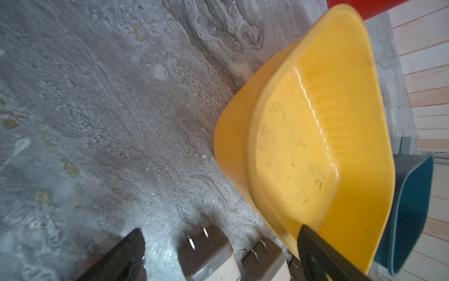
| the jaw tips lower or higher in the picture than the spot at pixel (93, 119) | lower |
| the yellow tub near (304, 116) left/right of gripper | right |
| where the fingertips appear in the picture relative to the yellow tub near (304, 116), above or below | below |
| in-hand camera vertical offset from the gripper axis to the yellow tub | 3 cm up |
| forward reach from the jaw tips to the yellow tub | 13 cm |
